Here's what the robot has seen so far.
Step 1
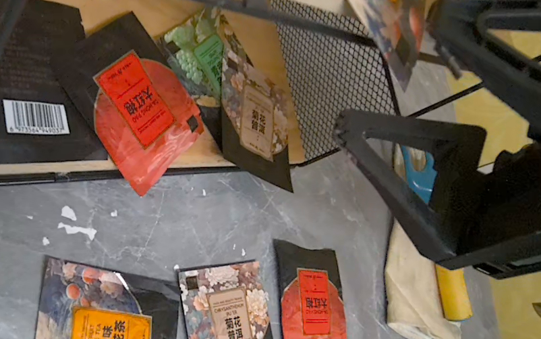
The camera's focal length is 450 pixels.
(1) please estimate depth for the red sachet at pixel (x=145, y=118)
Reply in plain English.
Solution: 28.1 centimeters, roughly.
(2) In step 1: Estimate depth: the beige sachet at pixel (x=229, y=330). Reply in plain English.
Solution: 30.7 centimeters or so.
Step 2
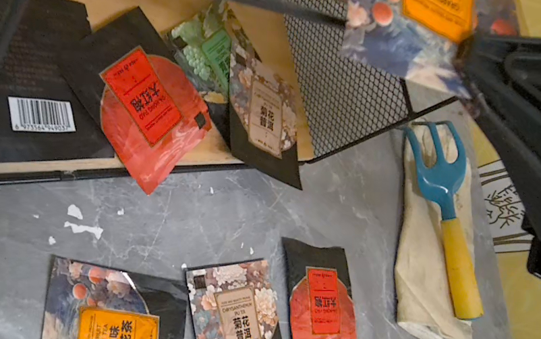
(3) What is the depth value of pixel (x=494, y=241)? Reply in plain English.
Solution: Approximately 74.8 centimeters.
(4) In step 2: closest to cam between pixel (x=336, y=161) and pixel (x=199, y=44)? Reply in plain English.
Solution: Pretty sure it's pixel (x=199, y=44).
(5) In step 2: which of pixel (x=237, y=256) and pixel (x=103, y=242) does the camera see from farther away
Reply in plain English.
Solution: It would be pixel (x=237, y=256).
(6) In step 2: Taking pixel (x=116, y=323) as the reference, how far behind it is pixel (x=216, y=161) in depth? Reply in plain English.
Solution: 8.4 centimeters behind.
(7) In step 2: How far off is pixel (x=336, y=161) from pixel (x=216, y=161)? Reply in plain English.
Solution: I get 16.4 centimeters.
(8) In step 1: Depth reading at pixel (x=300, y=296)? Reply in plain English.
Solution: Roughly 37.1 centimeters from the viewpoint.
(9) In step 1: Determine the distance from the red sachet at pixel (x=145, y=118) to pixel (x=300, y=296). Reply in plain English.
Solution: My estimate is 18.6 centimeters.
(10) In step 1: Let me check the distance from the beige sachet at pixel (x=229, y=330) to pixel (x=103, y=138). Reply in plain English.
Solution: It comes to 15.1 centimeters.
